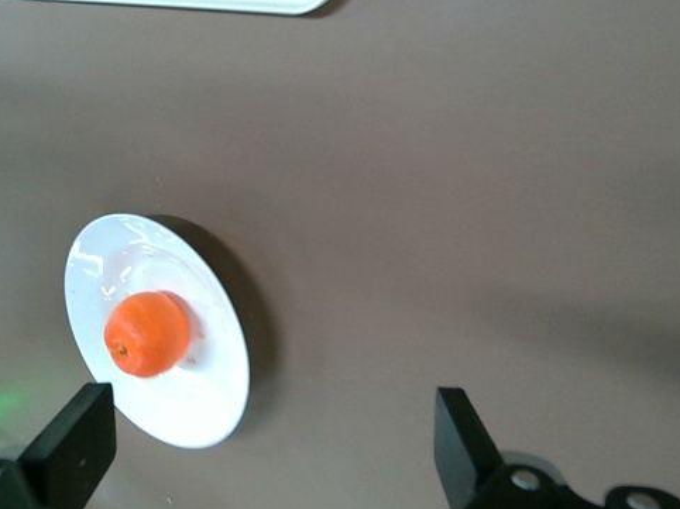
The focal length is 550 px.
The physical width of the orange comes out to 6.9 cm.
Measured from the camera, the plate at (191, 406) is 50.7 cm away.
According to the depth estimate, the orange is 45.7 cm from the camera.
